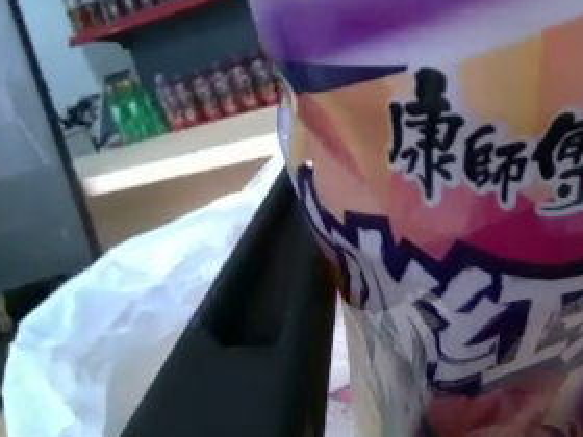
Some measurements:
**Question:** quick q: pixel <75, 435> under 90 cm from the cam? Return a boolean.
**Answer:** true

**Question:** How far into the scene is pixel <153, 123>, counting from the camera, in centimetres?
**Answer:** approx. 231.0 cm

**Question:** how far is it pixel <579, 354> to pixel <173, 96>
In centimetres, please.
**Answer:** approx. 221.6 cm

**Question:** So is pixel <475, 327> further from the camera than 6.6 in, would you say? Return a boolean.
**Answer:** false

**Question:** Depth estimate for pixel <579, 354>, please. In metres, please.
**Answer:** approx. 0.082 m

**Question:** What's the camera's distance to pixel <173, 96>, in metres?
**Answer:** approx. 2.226 m

